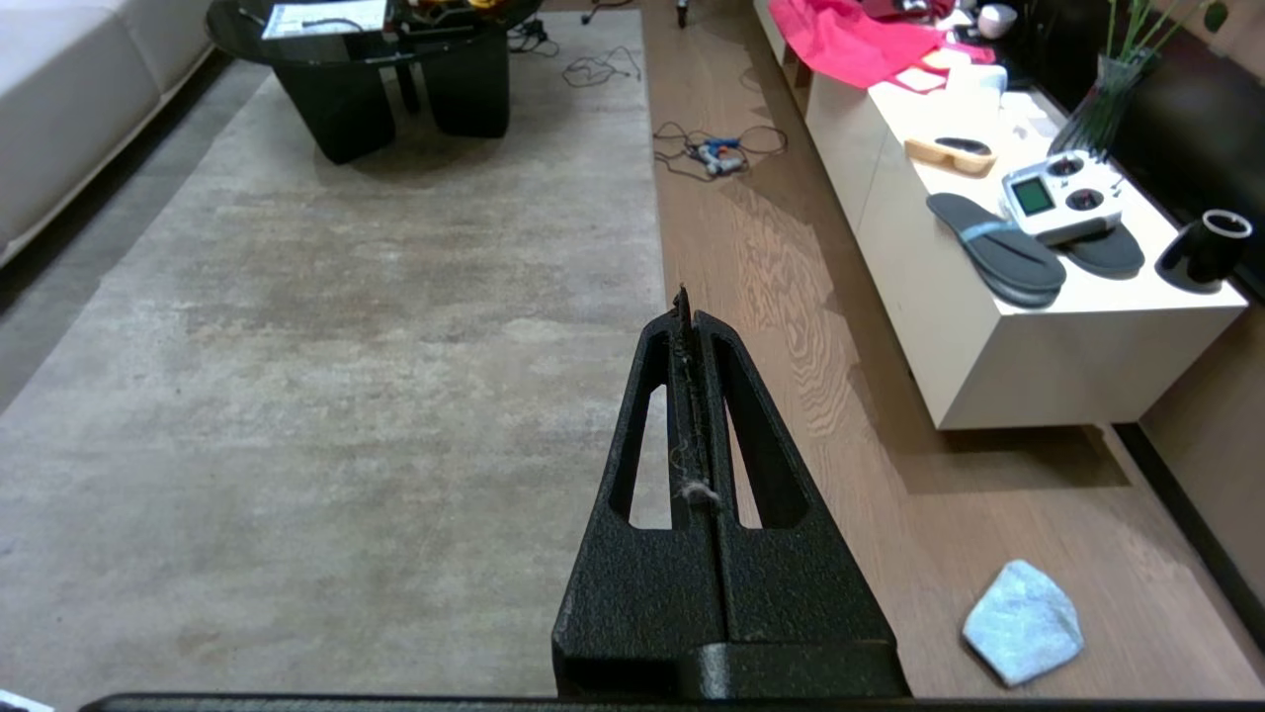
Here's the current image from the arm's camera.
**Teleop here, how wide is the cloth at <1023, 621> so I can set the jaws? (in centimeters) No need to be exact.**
around 17 centimeters

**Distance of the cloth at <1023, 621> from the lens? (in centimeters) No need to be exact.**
around 99 centimeters

